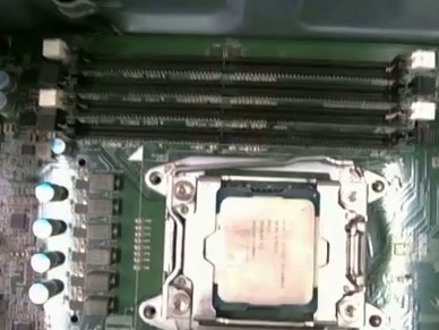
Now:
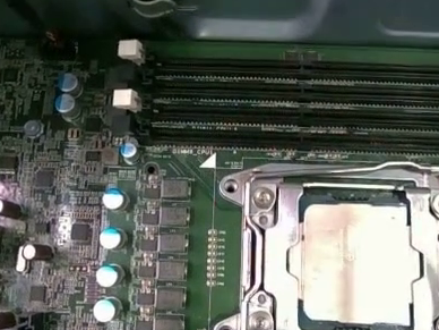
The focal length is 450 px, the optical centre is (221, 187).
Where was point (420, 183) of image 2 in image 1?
[333, 175]
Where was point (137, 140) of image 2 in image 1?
[66, 135]
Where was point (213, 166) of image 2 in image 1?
[140, 158]
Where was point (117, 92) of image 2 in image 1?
[42, 92]
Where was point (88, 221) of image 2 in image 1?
[25, 211]
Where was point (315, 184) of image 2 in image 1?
[233, 177]
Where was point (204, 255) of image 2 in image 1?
[131, 242]
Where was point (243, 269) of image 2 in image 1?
[165, 255]
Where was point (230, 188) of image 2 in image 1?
[155, 180]
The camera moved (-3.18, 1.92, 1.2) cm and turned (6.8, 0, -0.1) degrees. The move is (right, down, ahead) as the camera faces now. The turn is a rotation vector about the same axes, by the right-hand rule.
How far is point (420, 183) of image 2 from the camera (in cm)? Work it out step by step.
Match in image 1: (333, 175)
Lens distortion: small
Corrected for the turn = (333, 175) rotated by (-6.8, 0, 0.1) degrees = (333, 229)
Parallax in x = 333 - 420 = -87 px
Pixels from centre = 333 - 221 = 112 px
Depth = (focal length * move right - pixels from centre * move ahead) / parallax = (450 * (-3.18) - 112 * 1.2) / (-87) = (-1431 - 134.4) / (-87) = -1565.4 / (-87) = 18.0 cm
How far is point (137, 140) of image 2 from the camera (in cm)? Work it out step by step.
Match in image 1: (66, 135)
Lens distortion: small
Corrected for the turn = (66, 135) rotated by (-6.8, 0, 0.1) degrees = (67, 188)
Parallax in x = 67 - 137 = -70 px
Pixels from centre = 67 - 221 = -154 px
Depth = (focal length * move right - pixels from centre * move ahead) / parallax = (450 * (-3.18) - (-154) * 1.2) / (-70) = (-1431 - (-184.8)) / (-70) = -1246.2 / (-70) = 17.8 cm
